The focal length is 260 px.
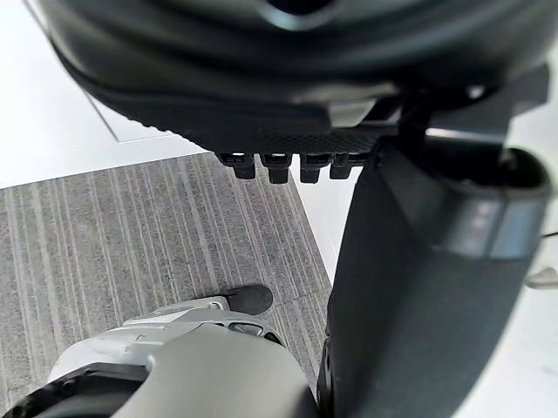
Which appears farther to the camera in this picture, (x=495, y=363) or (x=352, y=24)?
(x=495, y=363)

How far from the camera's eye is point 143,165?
25.36 inches

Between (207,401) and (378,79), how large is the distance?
3.62 inches

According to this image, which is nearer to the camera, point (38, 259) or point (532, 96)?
point (532, 96)

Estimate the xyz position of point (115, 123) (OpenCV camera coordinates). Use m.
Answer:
(-0.338, -0.188, 0.503)

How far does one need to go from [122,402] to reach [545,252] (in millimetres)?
289

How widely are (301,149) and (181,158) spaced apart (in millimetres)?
673

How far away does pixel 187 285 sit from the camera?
597 millimetres

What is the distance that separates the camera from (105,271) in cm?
56.7

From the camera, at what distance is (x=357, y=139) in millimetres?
66

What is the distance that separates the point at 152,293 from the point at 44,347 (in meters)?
0.213

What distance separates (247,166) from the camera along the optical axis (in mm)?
122

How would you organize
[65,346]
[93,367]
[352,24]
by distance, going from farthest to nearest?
1. [65,346]
2. [93,367]
3. [352,24]

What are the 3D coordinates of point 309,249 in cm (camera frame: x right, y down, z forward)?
(4.9, 7.4, 68.6)

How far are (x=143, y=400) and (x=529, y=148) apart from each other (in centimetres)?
27.6

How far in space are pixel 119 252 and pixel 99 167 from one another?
8.17 inches

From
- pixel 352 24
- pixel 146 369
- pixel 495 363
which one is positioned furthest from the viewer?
pixel 495 363

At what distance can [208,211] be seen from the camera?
0.651m

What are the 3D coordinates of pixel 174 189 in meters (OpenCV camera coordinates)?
(-0.288, -0.079, 0.646)

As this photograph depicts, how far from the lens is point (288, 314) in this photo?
630mm

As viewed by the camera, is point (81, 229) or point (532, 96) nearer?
point (532, 96)

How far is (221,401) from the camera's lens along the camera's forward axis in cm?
7.7

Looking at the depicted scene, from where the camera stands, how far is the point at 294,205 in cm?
70.8
